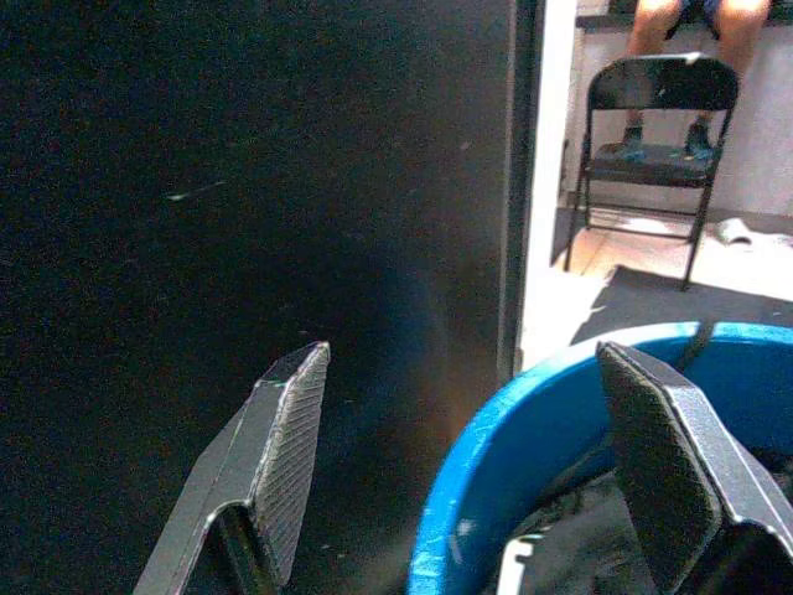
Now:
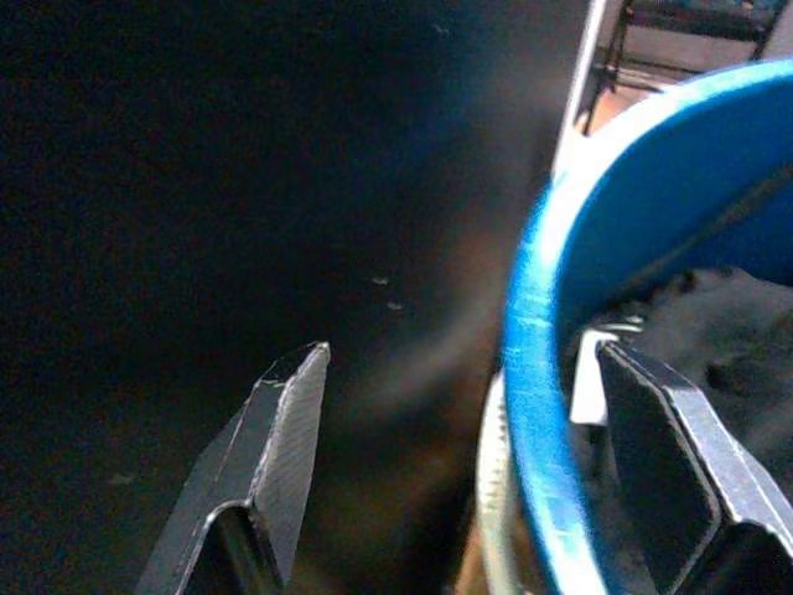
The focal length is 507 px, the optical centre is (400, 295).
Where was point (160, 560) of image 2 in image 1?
on the gripper
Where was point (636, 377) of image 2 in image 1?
on the gripper
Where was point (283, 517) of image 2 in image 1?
on the gripper
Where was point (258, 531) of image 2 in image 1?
on the gripper
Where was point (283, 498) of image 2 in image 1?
on the gripper
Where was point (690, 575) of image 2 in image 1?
on the gripper
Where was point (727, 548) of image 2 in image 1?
on the gripper
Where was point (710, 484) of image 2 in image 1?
on the gripper
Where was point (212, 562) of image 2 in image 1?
on the gripper
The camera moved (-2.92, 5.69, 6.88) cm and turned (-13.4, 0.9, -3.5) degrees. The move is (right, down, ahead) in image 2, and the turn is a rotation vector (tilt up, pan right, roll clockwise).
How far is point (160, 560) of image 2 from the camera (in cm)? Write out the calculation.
In image 1: it moves with the camera, so can't triangulate
Estimated depth ≈ 6.3 cm
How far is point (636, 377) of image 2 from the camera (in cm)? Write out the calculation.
In image 1: it moves with the camera, so can't triangulate
Estimated depth ≈ 9.2 cm
